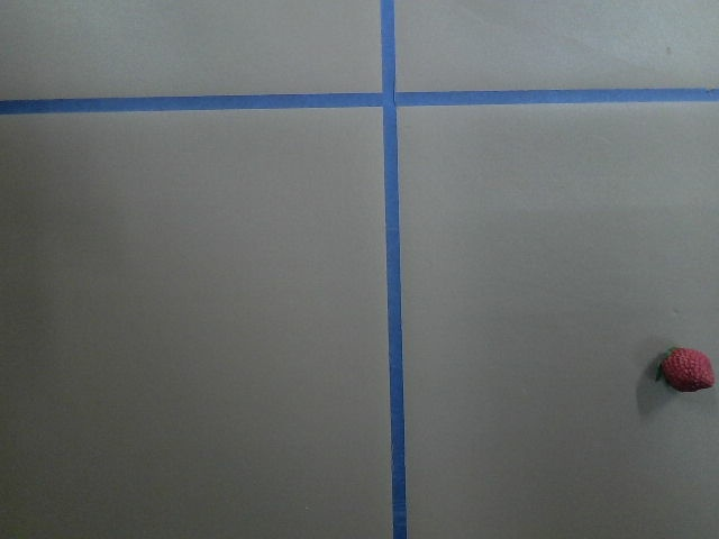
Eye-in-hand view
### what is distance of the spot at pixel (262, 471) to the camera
It's about 37 centimetres away.

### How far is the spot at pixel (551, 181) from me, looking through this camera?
Depth: 37 centimetres.

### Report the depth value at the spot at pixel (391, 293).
That's 37 centimetres.

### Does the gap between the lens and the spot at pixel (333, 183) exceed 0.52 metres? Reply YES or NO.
NO

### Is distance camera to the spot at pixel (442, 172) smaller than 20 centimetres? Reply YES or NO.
NO

